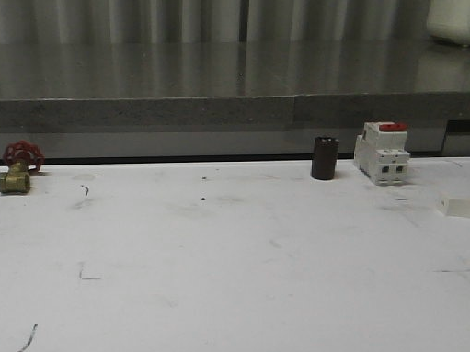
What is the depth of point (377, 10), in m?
1.225
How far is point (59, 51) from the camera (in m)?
1.250
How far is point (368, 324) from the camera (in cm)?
34.4
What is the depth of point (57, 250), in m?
0.448
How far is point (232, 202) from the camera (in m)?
0.542
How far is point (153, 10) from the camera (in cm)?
118.9
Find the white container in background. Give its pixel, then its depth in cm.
(449, 15), 101.4 cm
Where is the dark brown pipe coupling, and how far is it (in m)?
(325, 158), 0.577 m
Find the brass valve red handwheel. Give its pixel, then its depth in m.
(19, 154), 0.602 m
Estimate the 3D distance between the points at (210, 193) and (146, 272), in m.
0.186
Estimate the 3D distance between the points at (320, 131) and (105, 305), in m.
0.430
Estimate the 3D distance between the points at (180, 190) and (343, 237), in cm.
20.8
